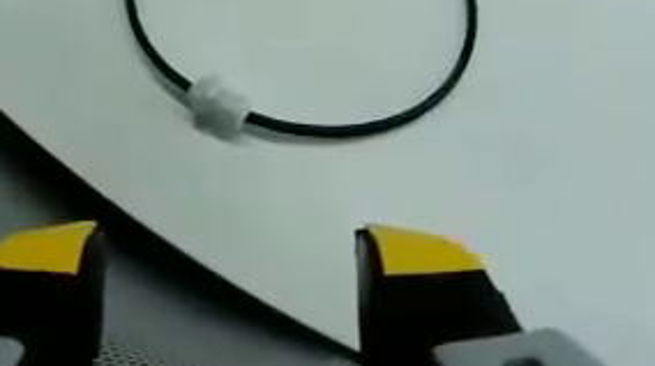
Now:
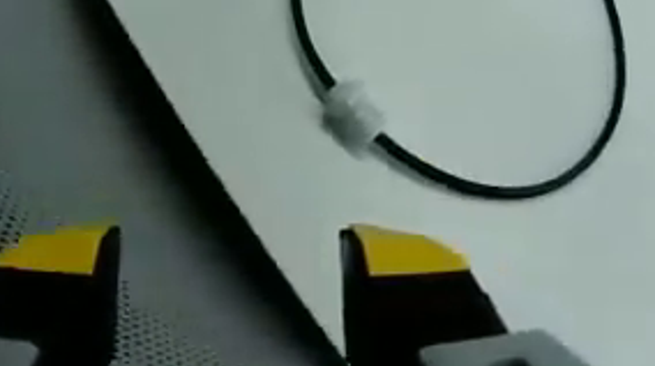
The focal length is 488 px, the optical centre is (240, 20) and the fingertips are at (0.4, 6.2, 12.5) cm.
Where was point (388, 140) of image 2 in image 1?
[258, 116]
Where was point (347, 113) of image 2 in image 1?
[211, 107]
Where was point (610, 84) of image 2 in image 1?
[459, 1]
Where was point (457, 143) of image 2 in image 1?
[320, 99]
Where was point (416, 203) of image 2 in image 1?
[297, 164]
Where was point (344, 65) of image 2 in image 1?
[196, 67]
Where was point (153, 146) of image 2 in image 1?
[52, 201]
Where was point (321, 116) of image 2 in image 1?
[190, 117]
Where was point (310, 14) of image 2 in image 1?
[151, 31]
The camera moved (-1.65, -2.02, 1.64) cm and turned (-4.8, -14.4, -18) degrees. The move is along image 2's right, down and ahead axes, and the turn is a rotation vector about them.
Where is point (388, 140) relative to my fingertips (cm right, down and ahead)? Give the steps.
Match in image 1: (258, 116)
Lens distortion: too large to triangulate
Depth ≈ 23.2 cm
Right of the camera ≈ 7.5 cm
Down from the camera ≈ 6.0 cm
Offset = (right, down, depth) - fingertips = (7.5, 6.0, 23.2) - (0.4, 6.2, 12.5) = (7.1, -0.2, 10.7) cm
Would closing now pinch that exact spot? no
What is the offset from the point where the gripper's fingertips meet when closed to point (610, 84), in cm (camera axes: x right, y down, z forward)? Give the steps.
Match in image 1: (459, 1)
Lens distortion: too large to triangulate
Depth ≈ 23.8 cm
Right of the camera ≈ 23.0 cm
Down from the camera ≈ 4.0 cm
Offset = (right, down, depth) - fingertips = (23.0, 4.0, 23.8) - (0.4, 6.2, 12.5) = (22.6, -2.2, 11.3) cm
Would closing now pinch that exact spot? no
